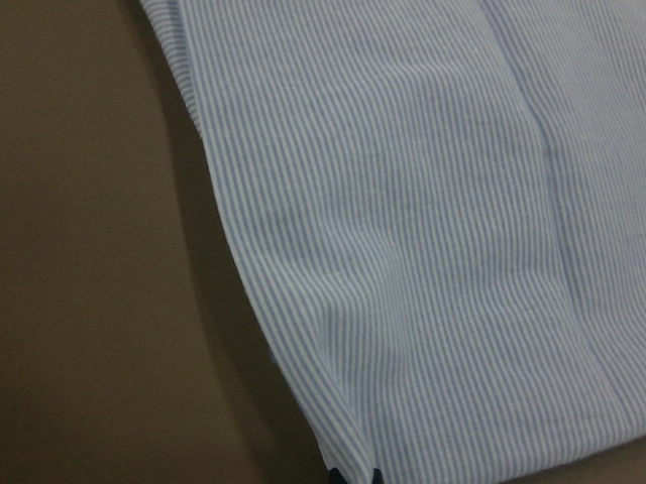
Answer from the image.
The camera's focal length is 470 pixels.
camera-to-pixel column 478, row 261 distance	17.6 cm
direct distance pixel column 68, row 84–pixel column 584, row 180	20.5 cm
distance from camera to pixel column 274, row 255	15.7 cm
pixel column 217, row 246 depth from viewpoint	17.0 cm
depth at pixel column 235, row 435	15.5 cm
